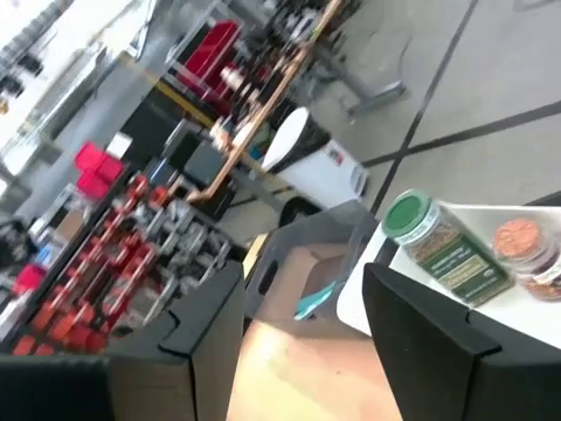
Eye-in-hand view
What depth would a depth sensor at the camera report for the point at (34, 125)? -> 3.95 m
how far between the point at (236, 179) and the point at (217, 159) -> 0.39 m
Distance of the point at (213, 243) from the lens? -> 2.29 m
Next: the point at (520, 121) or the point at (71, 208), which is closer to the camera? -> the point at (520, 121)
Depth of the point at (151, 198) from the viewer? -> 2.17 m
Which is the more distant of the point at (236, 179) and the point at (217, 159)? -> the point at (236, 179)
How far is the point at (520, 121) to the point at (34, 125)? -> 4.37 m
